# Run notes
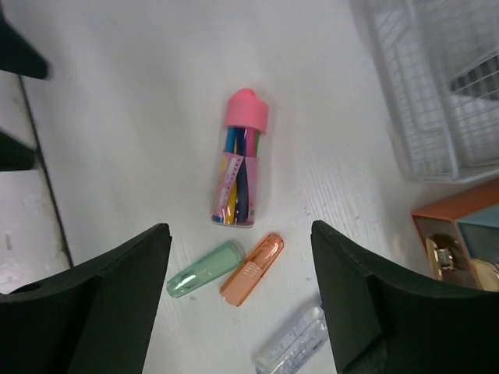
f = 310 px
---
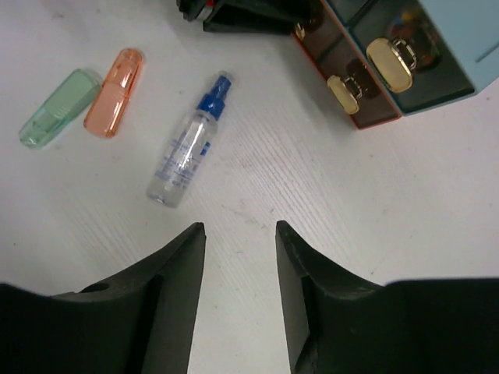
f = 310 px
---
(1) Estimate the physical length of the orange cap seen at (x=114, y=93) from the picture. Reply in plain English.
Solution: around 9 cm
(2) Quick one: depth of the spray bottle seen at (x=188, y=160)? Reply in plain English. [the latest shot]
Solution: 27 cm.
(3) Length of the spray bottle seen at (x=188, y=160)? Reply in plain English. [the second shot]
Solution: close to 13 cm
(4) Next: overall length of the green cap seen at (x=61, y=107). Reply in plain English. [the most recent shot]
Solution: close to 9 cm
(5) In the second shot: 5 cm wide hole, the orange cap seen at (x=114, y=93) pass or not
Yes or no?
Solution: Yes
